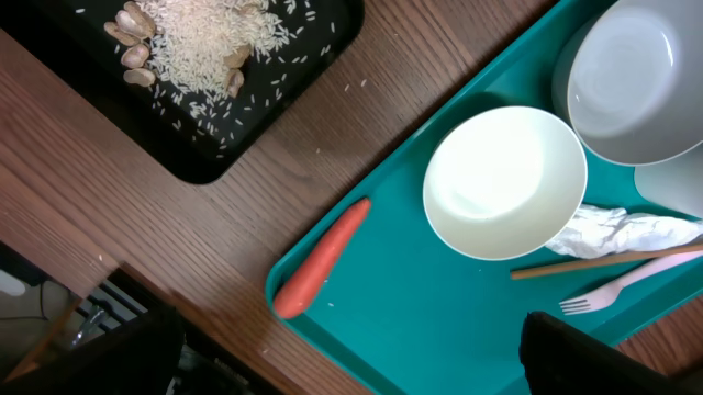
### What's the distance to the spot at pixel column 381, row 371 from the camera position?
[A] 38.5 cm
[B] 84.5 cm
A

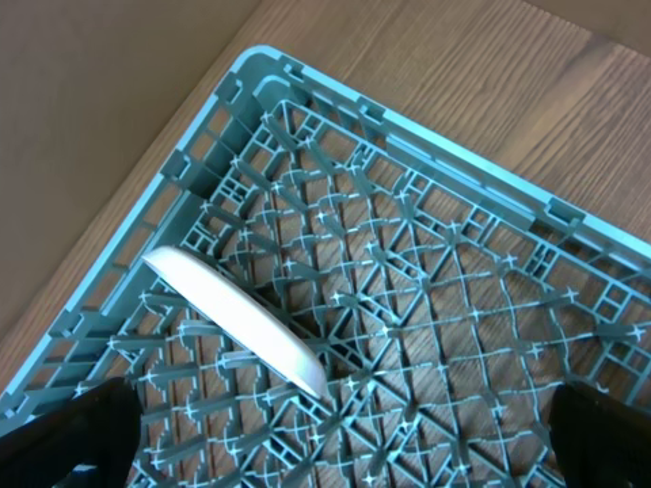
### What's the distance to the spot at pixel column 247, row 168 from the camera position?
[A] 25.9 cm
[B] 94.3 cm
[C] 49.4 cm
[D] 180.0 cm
C

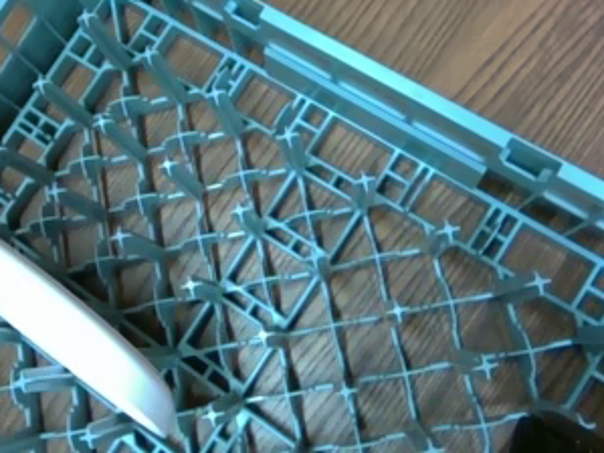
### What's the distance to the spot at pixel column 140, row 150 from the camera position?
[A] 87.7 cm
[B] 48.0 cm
B

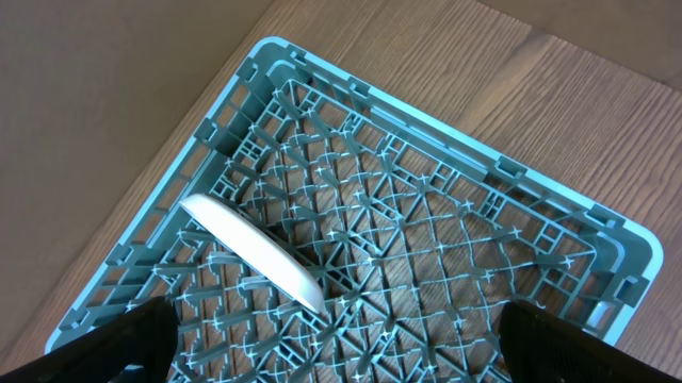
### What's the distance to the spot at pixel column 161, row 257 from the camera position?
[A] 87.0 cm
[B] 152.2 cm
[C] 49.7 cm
C

